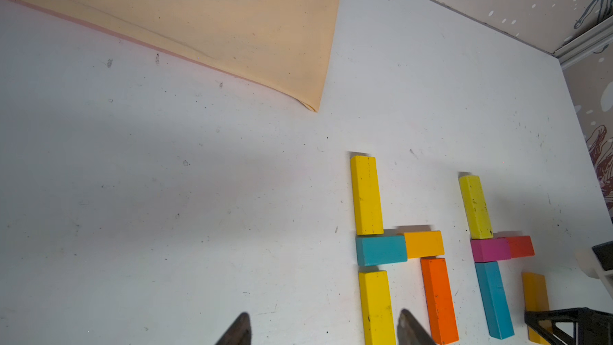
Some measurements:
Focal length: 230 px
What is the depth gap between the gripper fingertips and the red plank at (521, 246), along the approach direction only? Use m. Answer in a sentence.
In the gripper's forward direction, the gap from the tips to the red plank at (521, 246) measures 0.216 meters.
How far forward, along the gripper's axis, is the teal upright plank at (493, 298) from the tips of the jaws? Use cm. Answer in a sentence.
For the fingertips to be even with the teal upright plank at (493, 298), the arm must advance 15.3 centimeters.
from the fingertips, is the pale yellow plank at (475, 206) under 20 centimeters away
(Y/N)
N
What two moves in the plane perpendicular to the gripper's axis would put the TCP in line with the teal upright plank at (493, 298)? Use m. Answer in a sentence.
The in-plane displacement from the gripper axis to the teal upright plank at (493, 298) amounts to 0.231 meters right and 0.173 meters down.
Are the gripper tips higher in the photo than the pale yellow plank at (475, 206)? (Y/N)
N.
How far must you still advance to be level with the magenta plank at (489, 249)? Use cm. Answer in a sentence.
The axial distance from the jaws to the magenta plank at (489, 249) is 19.5 centimeters.
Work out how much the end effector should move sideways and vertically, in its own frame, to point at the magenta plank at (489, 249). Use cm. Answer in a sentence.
Aligning the claw with the magenta plank at (489, 249) in the gripper frame takes 23.9 centimeters right and 13.0 centimeters down.
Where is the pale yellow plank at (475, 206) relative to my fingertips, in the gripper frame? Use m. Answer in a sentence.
Measured from the fingertips in the gripper's own frame, the pale yellow plank at (475, 206) lies 0.225 meters right, 0.084 meters down and 0.231 meters forward.
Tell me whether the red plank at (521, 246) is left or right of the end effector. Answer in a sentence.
To line up with the red plank at (521, 246), the gripper must shift right.
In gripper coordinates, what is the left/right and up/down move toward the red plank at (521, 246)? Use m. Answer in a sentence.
Aligning the claw with the red plank at (521, 246) in the end effector's frame takes 0.306 meters right and 0.142 meters down.
